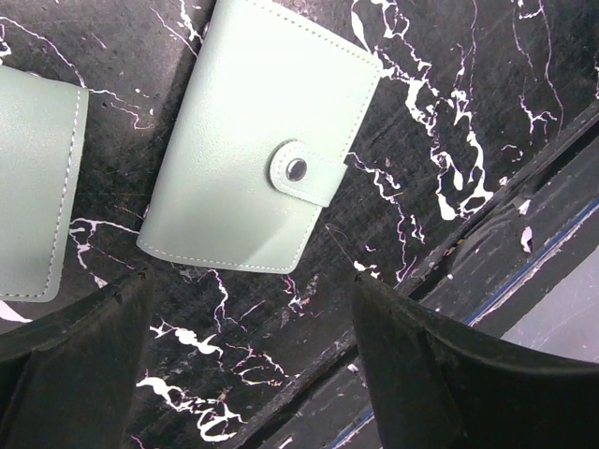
- How far away does the point at x=4, y=305 sit from the point where this was shot? Answer in cm.
= 15.4
- Straight-line distance, the point at x=4, y=305 to the point at x=519, y=319? Answer in cm.
= 39.1
- Judging by depth only, is the point at x=339, y=350 nearer to the viewer than the point at x=374, y=381? Return a boolean.
= false
- how far between the point at x=374, y=381 and the point at x=91, y=234
Answer in cm.
= 12.3
- Which object has the greater depth, the point at x=519, y=319 or the point at x=91, y=234?
= point at x=519, y=319
